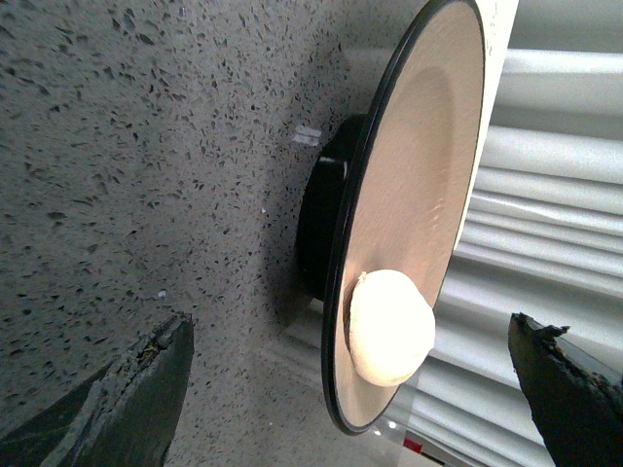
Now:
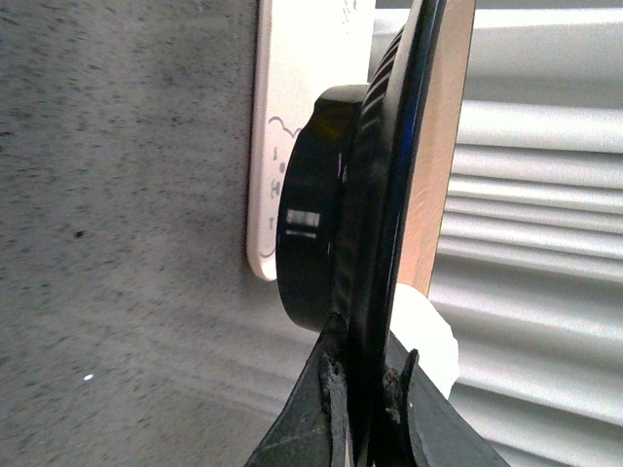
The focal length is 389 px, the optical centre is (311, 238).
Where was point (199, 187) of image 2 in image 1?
hidden
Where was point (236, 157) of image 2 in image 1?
hidden
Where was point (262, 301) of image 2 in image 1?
hidden
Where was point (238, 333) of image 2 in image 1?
hidden
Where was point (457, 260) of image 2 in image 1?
[564, 288]
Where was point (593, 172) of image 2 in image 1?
out of view
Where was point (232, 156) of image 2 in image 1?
hidden
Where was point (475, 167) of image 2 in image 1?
[595, 203]
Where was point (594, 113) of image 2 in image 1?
out of view
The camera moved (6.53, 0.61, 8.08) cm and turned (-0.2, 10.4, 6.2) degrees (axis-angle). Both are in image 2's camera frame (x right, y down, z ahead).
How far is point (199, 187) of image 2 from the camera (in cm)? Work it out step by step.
Same point in image 1: hidden, so can't triangulate
Depth by eye ≈ 22.4 cm
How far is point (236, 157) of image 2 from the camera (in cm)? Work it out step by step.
Same point in image 1: hidden, so can't triangulate
Depth by eye ≈ 25.8 cm
